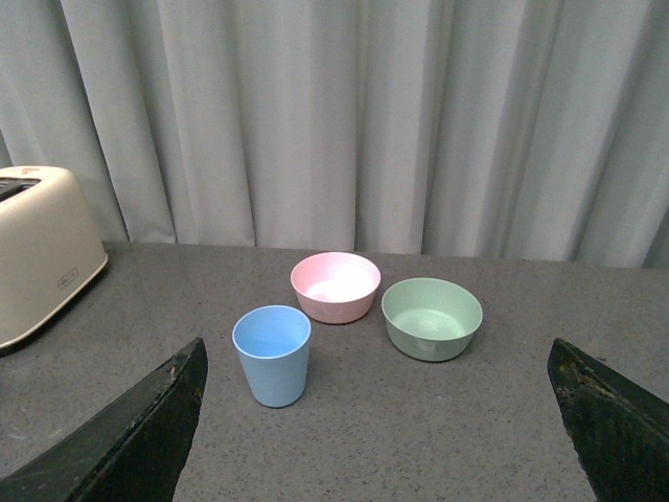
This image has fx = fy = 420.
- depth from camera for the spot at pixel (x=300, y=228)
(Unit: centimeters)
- I'd say 70.2 cm.
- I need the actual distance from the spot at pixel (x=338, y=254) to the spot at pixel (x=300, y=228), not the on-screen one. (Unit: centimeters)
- Looks like 11.9 cm.
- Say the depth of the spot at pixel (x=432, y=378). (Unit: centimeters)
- The spot at pixel (x=432, y=378) sits about 46.2 cm away.
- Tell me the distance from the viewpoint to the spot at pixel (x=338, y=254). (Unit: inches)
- Close to 24.0 in.
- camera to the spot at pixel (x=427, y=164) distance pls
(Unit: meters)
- The depth is 0.627 m.
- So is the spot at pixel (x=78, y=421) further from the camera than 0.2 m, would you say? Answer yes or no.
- yes
